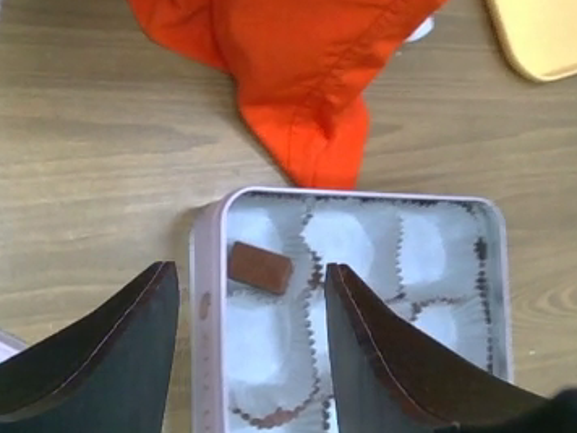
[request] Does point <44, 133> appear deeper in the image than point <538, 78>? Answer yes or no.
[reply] No.
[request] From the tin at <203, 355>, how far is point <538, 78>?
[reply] 13 in.
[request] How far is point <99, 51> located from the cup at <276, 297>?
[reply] 7 in.
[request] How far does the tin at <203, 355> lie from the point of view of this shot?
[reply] 13 in.
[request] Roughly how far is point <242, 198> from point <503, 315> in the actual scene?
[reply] 7 in.
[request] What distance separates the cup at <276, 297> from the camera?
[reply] 14 in.
